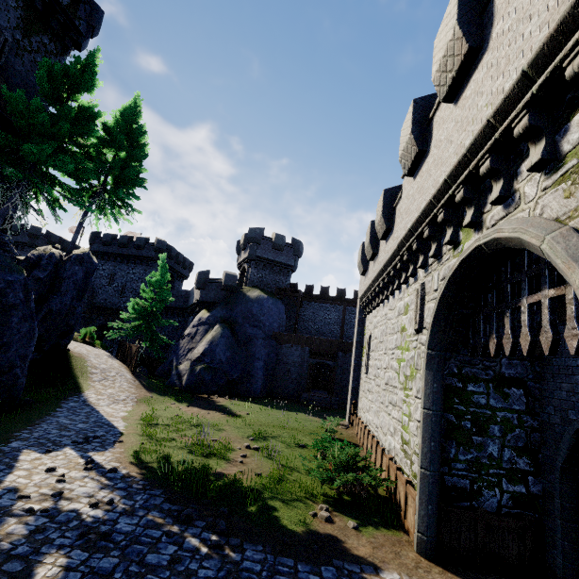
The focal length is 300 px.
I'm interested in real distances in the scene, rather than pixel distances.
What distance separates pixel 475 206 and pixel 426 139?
12.5ft

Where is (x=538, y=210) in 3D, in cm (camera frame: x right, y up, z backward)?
(372, 117, -449)

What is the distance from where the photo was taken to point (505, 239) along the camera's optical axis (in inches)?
192

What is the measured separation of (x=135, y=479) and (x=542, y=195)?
11.2 m

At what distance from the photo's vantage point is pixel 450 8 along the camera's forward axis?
22.0ft

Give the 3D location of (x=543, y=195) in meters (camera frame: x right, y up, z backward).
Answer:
(3.74, 1.37, -4.43)

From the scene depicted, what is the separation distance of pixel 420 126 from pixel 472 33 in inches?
119

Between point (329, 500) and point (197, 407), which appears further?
point (197, 407)

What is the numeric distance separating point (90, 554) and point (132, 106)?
83.0 ft

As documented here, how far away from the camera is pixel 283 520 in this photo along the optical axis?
24.1 feet

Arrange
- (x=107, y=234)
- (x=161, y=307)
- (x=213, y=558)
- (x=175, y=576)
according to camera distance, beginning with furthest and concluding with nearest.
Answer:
(x=107, y=234), (x=161, y=307), (x=213, y=558), (x=175, y=576)

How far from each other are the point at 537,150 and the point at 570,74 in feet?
3.19

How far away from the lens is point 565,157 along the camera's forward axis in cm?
410

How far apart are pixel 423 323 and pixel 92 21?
32330 millimetres

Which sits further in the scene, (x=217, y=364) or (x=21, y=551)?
(x=217, y=364)

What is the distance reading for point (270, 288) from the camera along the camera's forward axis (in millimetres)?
34467

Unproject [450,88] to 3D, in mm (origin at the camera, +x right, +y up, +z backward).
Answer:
(3665, 4577, -6919)

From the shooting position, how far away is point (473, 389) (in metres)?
7.46

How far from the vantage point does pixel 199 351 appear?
1042 inches

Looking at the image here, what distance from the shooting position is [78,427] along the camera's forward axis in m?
12.1

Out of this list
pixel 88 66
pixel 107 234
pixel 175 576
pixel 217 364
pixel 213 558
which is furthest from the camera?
pixel 107 234

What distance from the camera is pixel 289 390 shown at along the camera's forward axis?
89.8 ft

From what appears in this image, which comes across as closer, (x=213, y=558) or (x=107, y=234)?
(x=213, y=558)
